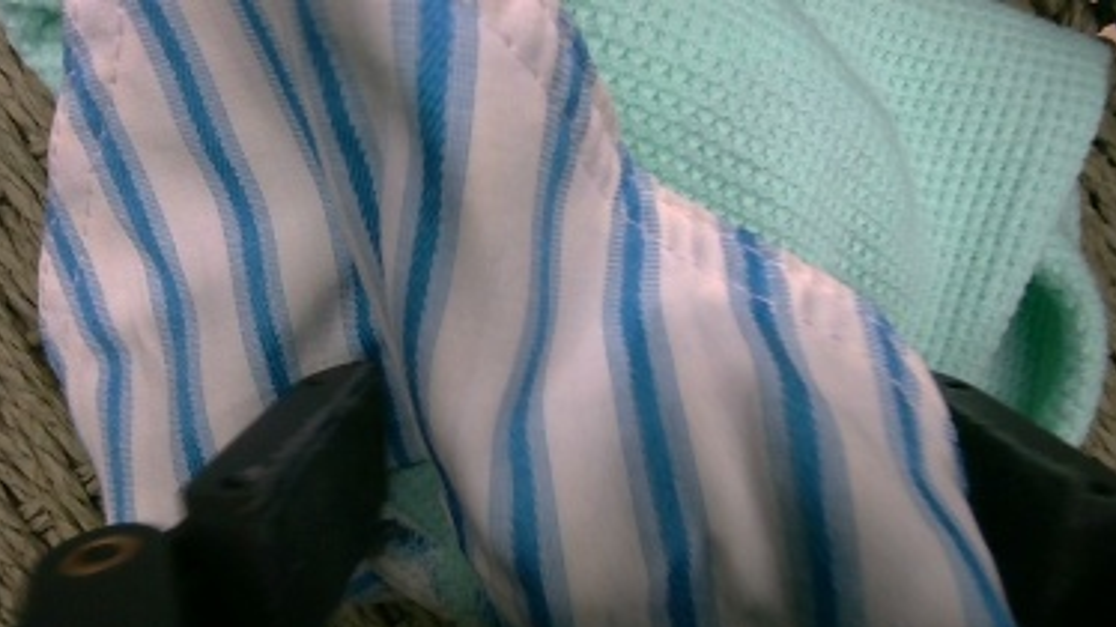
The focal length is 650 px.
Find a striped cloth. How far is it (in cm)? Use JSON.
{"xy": [350, 189], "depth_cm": 7.7}
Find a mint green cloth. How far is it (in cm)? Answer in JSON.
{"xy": [872, 126], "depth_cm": 9.6}
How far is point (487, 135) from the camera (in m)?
0.066
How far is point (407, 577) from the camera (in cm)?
8.6
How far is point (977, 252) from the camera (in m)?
0.103
